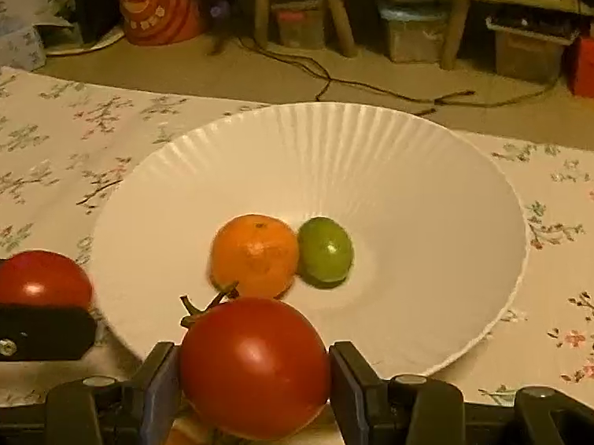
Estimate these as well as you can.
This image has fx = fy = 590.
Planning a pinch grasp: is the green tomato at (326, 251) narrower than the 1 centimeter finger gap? No.
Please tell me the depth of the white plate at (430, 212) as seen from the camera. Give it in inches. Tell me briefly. In this image, the depth of the white plate at (430, 212) is roughly 11.7 inches.
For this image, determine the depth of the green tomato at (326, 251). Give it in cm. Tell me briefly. The z-distance from the camera to the green tomato at (326, 251) is 28.0 centimeters.
